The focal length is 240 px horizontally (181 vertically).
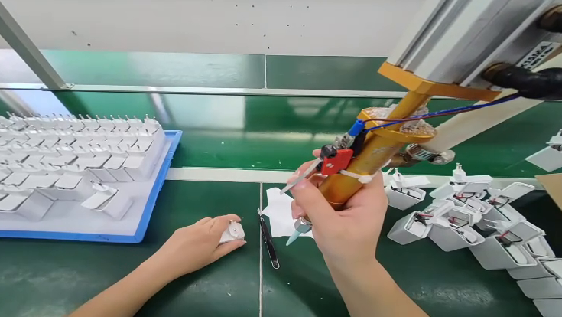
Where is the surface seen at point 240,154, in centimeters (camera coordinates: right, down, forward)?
(-9.5, -1.3, 55.7)

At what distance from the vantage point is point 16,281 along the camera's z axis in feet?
0.960

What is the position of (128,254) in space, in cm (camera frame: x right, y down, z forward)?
(-26.2, 22.0, 36.0)

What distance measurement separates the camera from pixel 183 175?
18.74 inches

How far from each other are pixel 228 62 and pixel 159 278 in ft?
3.199

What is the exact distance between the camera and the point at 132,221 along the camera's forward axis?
1.177ft

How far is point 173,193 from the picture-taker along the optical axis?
18.04 inches

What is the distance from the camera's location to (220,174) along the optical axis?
1.596ft

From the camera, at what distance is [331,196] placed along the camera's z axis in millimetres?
194

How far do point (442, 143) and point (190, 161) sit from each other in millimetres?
496

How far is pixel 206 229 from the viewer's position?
325 mm

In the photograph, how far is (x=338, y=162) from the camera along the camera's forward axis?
0.523 feet

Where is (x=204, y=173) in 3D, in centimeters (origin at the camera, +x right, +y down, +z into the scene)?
(-16.3, 4.2, 49.1)

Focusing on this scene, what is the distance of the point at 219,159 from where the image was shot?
0.545 meters

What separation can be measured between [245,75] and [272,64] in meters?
0.134
